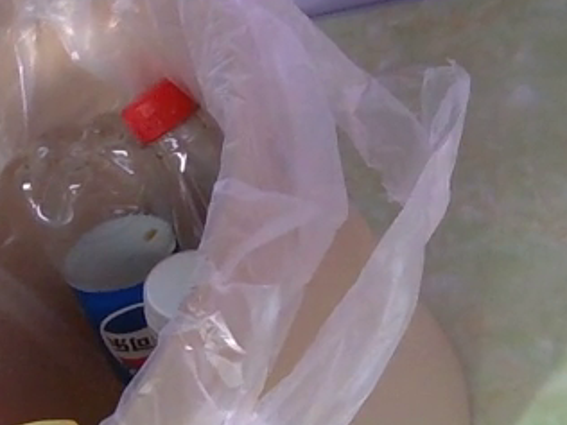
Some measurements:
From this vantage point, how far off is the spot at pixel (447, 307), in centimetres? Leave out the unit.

44.1

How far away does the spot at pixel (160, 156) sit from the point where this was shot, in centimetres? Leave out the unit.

32.1

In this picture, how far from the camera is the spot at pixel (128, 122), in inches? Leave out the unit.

12.6

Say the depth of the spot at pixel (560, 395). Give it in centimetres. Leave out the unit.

38.4

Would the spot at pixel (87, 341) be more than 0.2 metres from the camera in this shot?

yes

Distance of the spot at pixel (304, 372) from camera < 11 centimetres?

no

